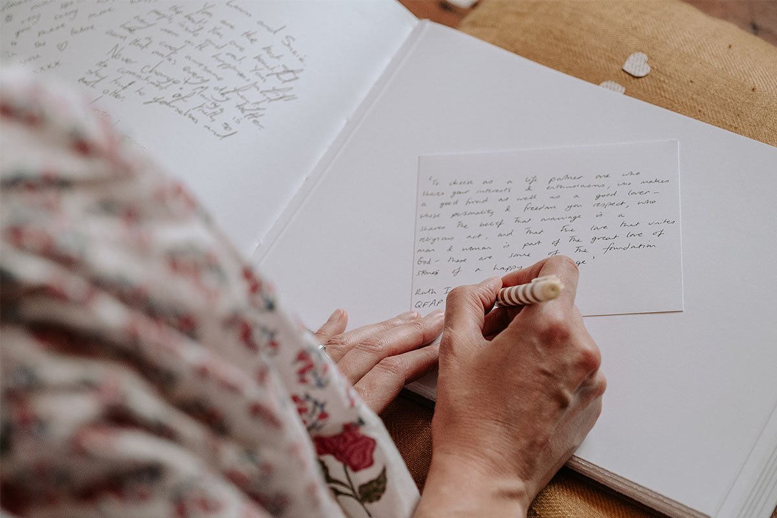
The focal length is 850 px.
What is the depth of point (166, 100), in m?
0.612
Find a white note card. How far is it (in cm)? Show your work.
Pixel: (554, 222)
Endpoints: (416, 217), (680, 226)
Apparent size = sqrt((680 - 416)^2 + (226 - 217)^2) = 264 px
True size ≈ 15.9 cm
Distance = focal length * true size / apparent size = 850 * 15.9 / 264 = 51.2 cm
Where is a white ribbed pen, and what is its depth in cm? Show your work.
Pixel: (531, 292)
Endpoints: (496, 300), (562, 284)
Apparent size = sqrt((562 - 496)^2 + (300 - 284)^2) = 68 px
True size ≈ 3.3 cm
Distance = focal length * true size / apparent size = 850 * 3.3 / 68 = 41.2 cm
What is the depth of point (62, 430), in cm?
26.5
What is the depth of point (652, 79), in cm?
55.8
